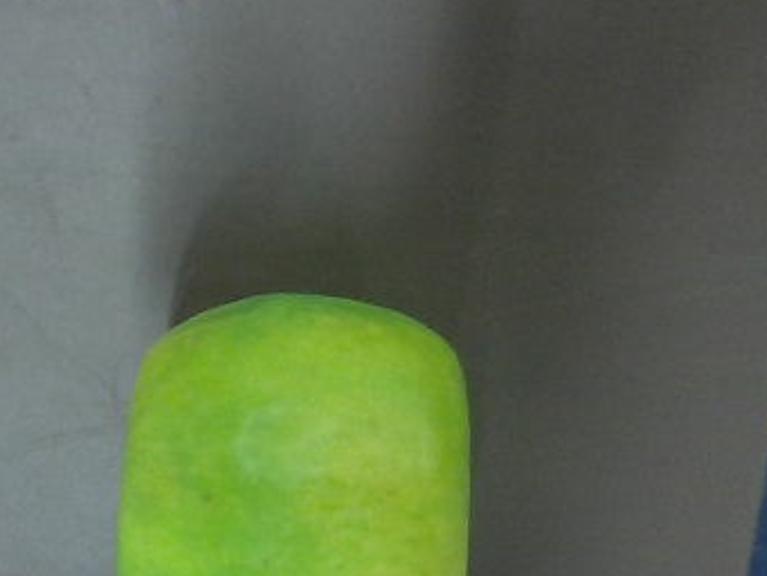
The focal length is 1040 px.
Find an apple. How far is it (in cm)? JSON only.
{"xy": [295, 505], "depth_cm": 18.4}
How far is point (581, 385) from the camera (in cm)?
25.5
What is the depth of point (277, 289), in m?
0.25
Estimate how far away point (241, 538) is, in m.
0.18
